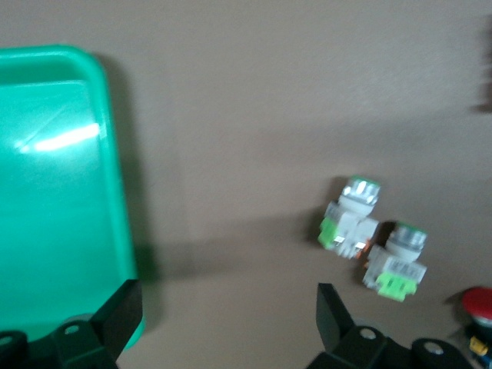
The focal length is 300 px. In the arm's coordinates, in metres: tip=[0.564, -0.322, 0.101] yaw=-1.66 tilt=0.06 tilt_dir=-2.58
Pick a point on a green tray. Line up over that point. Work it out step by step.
Green tray: at (67, 254)
Where the gripper would land: (232, 240)
Gap right in the picture ≈ -0.148 m
Gap up in the picture ≈ -0.008 m
Picture right, in the arm's axes = (cos(yaw), sin(yaw)) = (cos(-1.66), sin(-1.66)) = (-0.089, -0.996)
Picture up, in the arm's axes = (-sin(yaw), cos(yaw)) = (0.996, -0.089)
Move = gap right × picture right + gap up × picture up = -0.148 × (-0.089, -0.996) + (-0.008) × (0.996, -0.089) = (0.005, 0.148) m
New position = tip + move = (0.564, -0.322) + (0.005, 0.148) = (0.569, -0.174) m
Distance to move = √(0.005² + 0.148²) = 0.148 m
Lined up already (within 0.02 m)? 0.148 ≥ 0.02, so no
